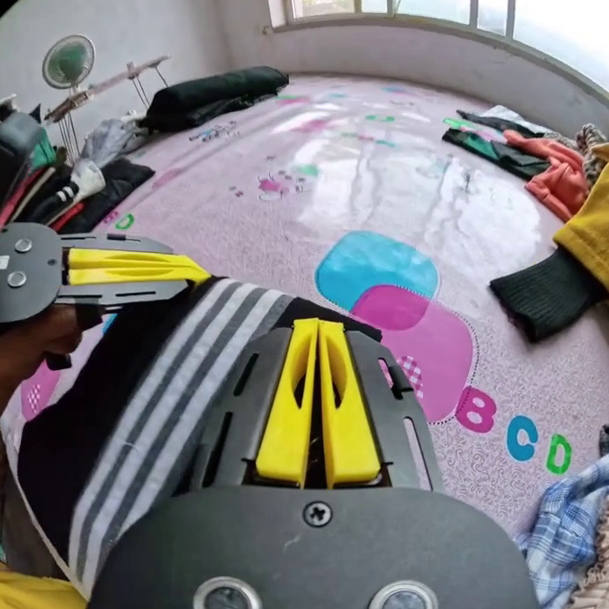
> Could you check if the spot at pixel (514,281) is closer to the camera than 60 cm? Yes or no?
Yes.
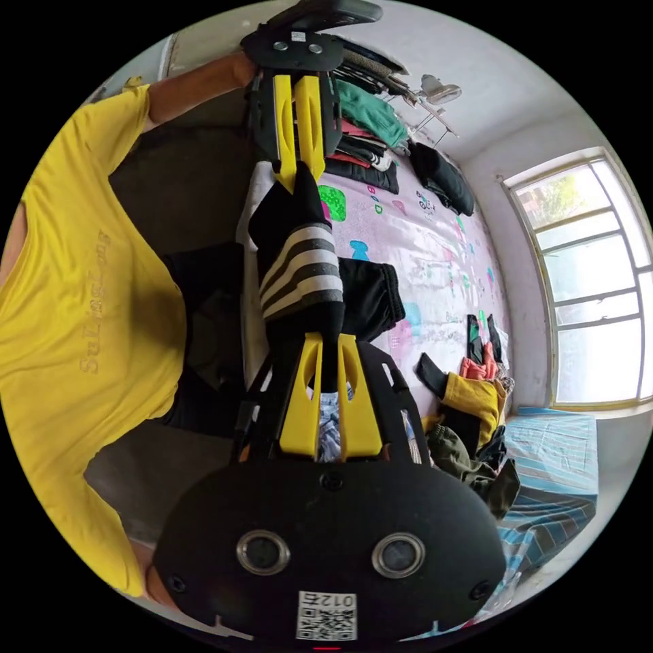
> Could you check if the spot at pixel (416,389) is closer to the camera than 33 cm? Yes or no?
No.
